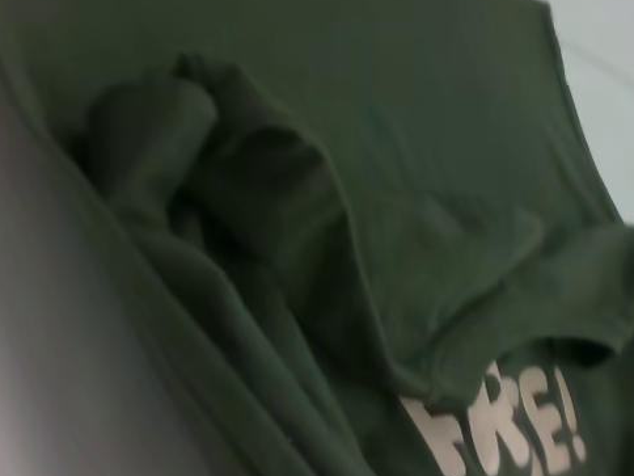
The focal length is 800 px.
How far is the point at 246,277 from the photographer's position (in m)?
0.29

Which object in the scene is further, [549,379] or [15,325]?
[549,379]

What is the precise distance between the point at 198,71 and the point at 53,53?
0.06 m

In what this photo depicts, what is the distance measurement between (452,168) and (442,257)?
70mm

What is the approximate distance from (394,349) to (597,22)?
0.55m

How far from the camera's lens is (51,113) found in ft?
0.83

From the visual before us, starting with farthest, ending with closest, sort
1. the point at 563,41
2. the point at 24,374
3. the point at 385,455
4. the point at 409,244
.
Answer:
the point at 563,41, the point at 409,244, the point at 385,455, the point at 24,374

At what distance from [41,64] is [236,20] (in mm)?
109

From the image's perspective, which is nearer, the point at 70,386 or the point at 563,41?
the point at 70,386

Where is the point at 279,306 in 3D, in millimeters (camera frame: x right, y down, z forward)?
(-14, 25, 292)

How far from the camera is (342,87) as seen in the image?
39.0 centimetres

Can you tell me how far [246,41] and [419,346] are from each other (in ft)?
0.51

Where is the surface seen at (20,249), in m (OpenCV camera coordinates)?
(-0.085, 0.003, 0.232)

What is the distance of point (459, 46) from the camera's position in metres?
0.50

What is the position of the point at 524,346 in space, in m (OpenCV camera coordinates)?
(0.113, 0.059, 0.433)

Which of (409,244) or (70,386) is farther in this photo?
(409,244)

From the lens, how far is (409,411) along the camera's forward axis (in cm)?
33.4

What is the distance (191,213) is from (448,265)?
15.8cm

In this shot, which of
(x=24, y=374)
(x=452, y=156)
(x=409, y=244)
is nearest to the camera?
(x=24, y=374)

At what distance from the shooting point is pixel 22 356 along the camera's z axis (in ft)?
0.72

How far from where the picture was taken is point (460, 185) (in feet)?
1.45

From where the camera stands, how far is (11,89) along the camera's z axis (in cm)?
24.2

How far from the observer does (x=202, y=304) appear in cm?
24.3
